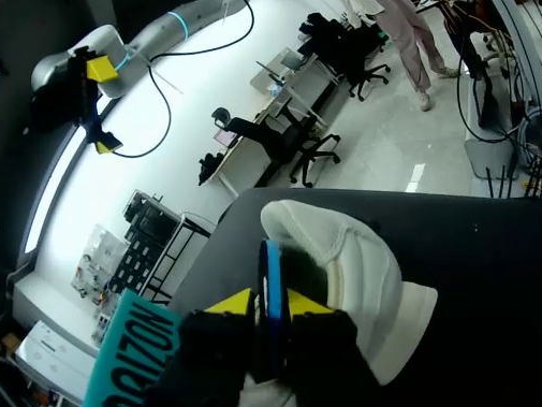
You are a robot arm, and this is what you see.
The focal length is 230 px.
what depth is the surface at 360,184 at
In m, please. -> 1.54
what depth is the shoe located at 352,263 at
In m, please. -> 0.10
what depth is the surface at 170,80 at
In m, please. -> 2.62
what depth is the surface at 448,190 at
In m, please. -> 0.87
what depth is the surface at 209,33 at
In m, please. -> 2.74
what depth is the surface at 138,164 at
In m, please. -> 2.58
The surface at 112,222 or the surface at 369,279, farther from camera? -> surface at 112,222
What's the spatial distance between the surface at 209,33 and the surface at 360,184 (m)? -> 3.23
